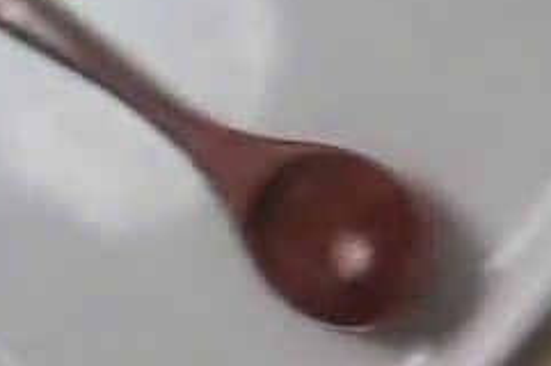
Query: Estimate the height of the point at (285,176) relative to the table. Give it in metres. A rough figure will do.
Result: 0.02 m
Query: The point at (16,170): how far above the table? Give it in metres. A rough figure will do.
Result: 0.00 m
